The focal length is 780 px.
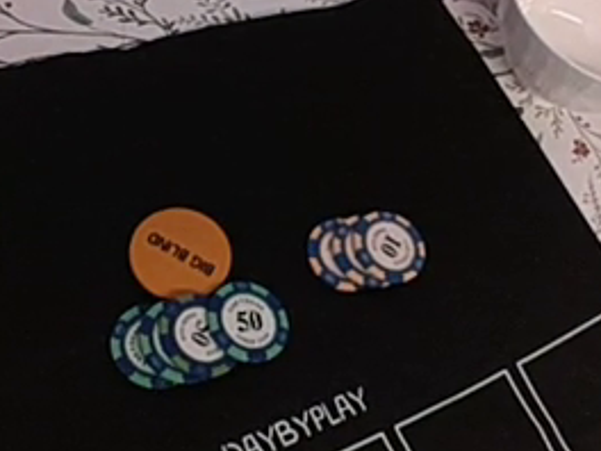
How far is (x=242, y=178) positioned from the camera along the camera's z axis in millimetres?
397

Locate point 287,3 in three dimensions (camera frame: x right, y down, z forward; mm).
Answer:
(-9, -138, 470)

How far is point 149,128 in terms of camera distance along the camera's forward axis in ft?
1.301

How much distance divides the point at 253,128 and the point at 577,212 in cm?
19.1

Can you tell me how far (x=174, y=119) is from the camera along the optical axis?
1.325 feet

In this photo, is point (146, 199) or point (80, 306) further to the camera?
point (146, 199)

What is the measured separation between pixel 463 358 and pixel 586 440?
79 millimetres

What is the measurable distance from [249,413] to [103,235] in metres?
0.107

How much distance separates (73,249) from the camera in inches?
13.99

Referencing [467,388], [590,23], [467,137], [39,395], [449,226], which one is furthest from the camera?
[590,23]

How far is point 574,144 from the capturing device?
479 mm

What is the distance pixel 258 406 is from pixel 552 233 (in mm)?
192

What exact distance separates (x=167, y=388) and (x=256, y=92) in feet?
0.567

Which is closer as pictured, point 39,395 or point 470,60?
point 39,395

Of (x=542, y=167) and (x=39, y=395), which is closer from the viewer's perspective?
(x=39, y=395)

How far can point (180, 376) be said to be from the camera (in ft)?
1.096

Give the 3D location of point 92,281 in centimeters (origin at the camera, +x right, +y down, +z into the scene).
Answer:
(-9.6, 2.7, 35.1)

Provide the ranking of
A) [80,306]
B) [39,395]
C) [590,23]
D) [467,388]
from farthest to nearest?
1. [590,23]
2. [467,388]
3. [80,306]
4. [39,395]

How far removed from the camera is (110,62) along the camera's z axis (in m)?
0.410

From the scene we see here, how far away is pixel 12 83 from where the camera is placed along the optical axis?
15.25 inches

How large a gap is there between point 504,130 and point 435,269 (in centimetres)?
10.3

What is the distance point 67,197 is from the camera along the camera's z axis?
0.367 m

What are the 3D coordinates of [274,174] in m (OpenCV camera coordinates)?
(-0.014, -0.027, 0.403)
